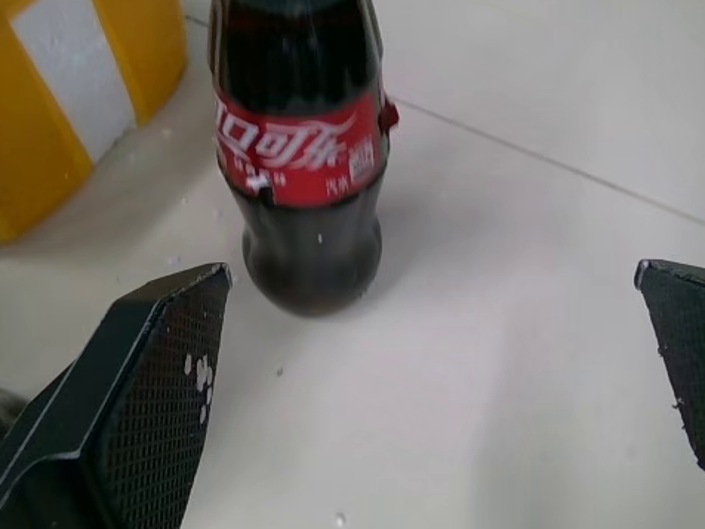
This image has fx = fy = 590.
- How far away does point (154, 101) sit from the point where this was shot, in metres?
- 0.306 m.
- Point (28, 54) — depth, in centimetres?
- Its depth is about 21.9 cm.
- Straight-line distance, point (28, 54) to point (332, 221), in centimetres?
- roughly 13.8 cm
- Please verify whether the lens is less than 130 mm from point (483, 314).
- No.
